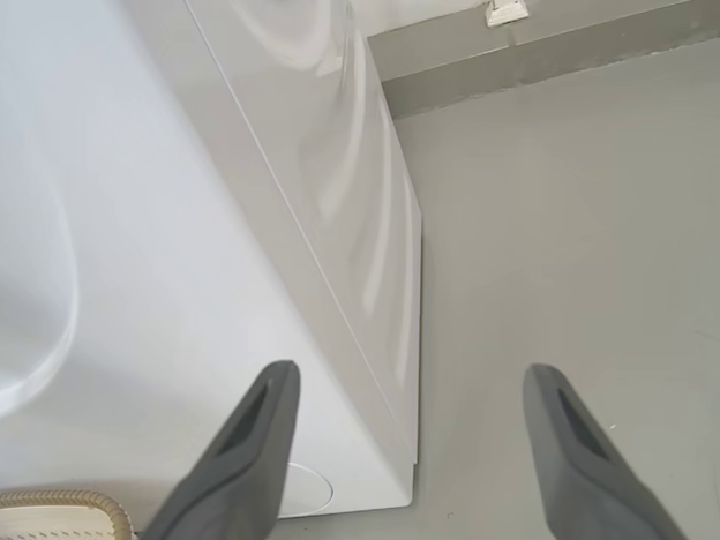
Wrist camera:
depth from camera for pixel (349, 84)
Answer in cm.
50.5 cm.
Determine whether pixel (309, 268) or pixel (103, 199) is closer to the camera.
Pixel (103, 199).
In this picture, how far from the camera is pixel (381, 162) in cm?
57.1 cm.
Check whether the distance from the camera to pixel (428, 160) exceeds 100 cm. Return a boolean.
False
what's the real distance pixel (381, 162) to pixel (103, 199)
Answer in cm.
34.0 cm.
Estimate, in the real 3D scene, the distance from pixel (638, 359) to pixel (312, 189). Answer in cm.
35.0 cm.
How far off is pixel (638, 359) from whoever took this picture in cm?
51.1 cm.
